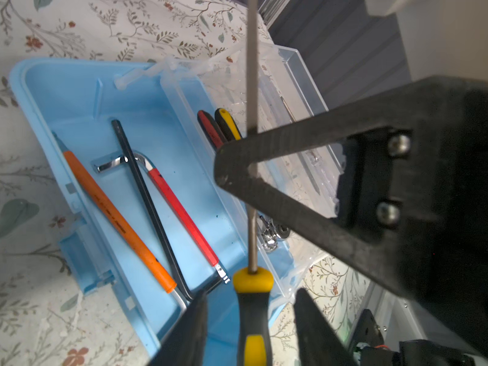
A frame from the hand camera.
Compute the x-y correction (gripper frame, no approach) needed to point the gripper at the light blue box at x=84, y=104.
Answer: Left: 15.7 cm, up: 6.2 cm
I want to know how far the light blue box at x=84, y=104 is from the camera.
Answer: 19.7 cm
